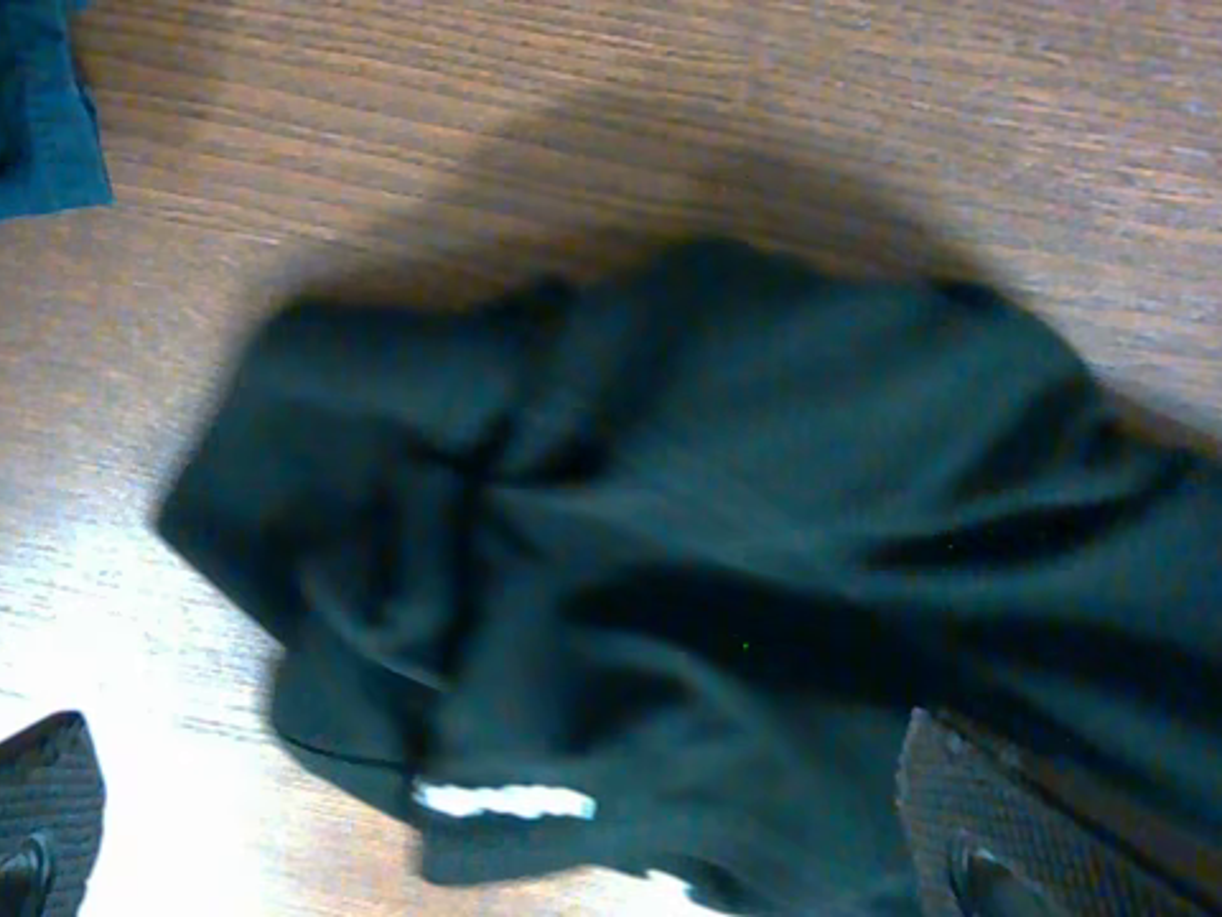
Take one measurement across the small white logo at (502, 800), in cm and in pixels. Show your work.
Actual size ≈ 5.5 cm
Opposite edges: (413, 797), (594, 805)
Size in pixels = √((594 - 413)² + (805 - 797)²) = 181 px
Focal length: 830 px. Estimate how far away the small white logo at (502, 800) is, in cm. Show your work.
Depth = focal length · actual size / size in pixels = 830 · 5.5 / 181 = 25.2 cm
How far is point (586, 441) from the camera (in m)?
0.213
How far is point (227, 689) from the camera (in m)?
0.268
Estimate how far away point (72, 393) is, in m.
0.240
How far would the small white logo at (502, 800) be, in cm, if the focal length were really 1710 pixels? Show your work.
Depth = focal length · actual size / size in pixels = 1710 · 5.5 / 181 = 52.0 cm
